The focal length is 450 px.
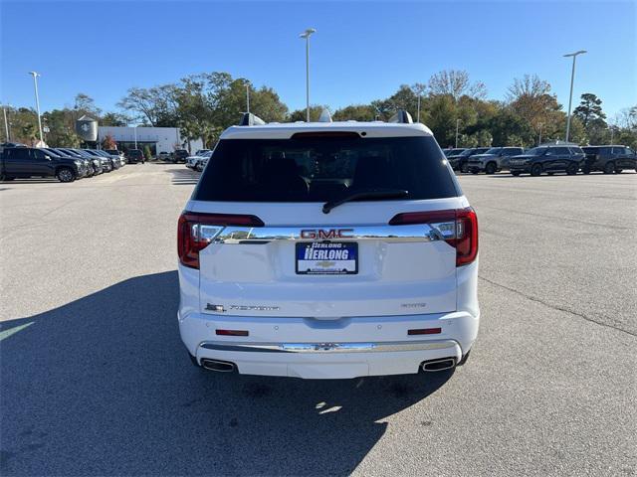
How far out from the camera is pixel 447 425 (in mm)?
2980

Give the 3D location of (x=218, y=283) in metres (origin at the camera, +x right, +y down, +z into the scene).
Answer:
(-0.61, 0.28, 2.74)

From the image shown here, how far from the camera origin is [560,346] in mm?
4141

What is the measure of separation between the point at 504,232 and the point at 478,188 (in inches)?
467

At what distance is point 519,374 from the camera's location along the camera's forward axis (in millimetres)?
3635

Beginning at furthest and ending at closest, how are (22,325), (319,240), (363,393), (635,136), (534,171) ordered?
1. (635,136)
2. (534,171)
3. (22,325)
4. (363,393)
5. (319,240)

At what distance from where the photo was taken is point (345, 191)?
107 inches

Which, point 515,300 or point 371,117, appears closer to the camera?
point 515,300

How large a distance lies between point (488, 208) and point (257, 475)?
12371mm

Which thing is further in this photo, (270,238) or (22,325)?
(22,325)

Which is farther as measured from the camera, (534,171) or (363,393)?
(534,171)

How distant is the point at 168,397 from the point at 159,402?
0.30 ft

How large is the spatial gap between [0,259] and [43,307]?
10.1 feet

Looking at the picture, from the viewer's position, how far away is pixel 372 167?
294 centimetres

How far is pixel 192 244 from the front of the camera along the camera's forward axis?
9.15 feet

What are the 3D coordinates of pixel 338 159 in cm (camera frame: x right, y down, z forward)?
(16, -64, 361)

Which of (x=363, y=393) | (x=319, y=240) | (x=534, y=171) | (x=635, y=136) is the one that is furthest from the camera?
(x=635, y=136)

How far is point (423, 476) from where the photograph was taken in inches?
99.0

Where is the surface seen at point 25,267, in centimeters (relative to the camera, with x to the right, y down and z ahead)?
(-457, 46, 702)

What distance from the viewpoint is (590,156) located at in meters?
31.9

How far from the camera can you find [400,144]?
2.91m

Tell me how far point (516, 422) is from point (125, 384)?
2877mm

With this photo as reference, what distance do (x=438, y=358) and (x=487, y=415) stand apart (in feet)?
2.33
